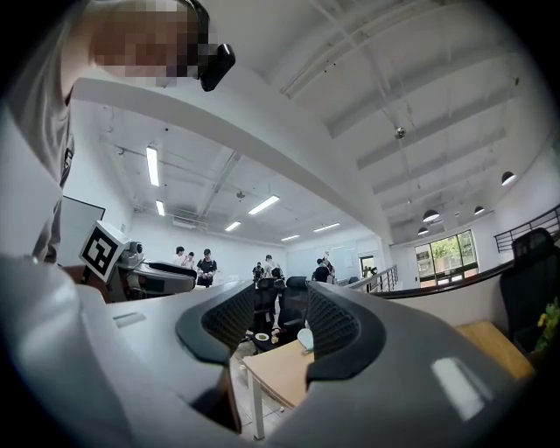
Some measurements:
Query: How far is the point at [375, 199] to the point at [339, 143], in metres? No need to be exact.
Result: 2.72m
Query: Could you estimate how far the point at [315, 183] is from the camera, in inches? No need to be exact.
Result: 56in
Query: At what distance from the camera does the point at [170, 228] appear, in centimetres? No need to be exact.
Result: 448cm
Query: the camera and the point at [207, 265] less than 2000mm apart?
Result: no
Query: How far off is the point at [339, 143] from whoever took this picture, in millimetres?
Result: 2568mm
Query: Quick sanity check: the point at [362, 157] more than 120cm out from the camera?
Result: yes
